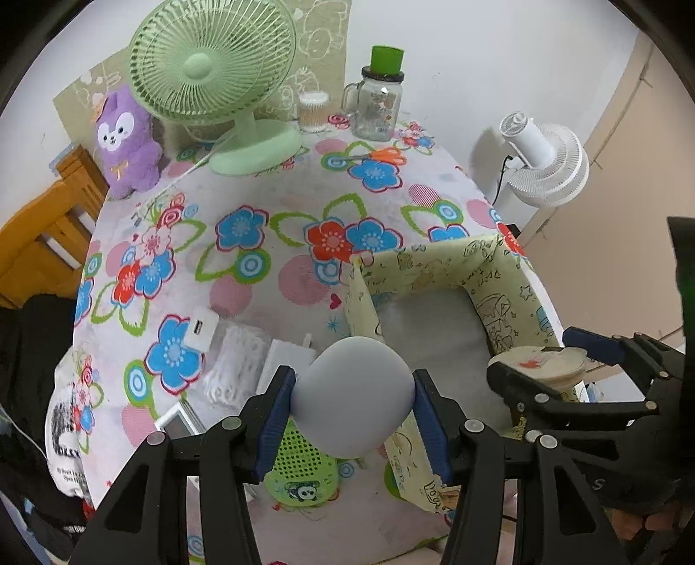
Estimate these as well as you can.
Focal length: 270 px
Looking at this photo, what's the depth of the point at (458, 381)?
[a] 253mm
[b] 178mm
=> a
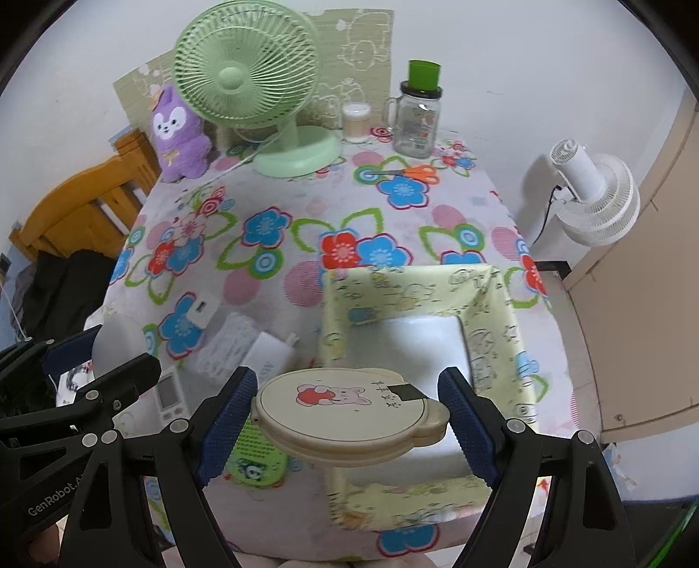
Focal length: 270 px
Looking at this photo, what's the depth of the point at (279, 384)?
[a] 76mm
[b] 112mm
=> b
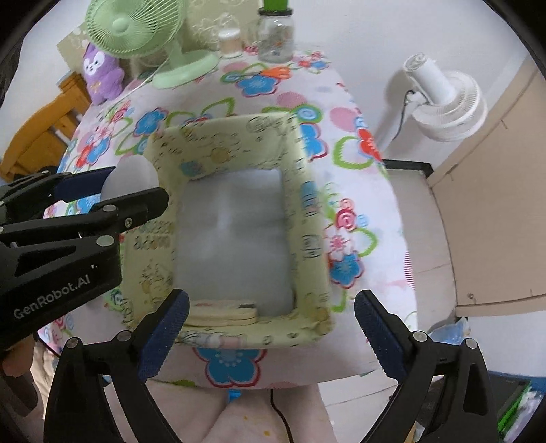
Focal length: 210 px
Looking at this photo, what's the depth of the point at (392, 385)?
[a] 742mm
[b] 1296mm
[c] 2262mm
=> a
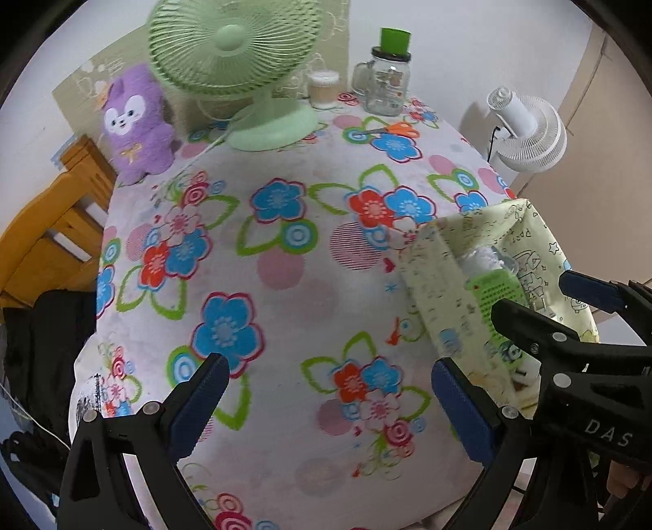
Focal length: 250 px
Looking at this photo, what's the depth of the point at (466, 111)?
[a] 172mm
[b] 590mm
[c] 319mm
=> b
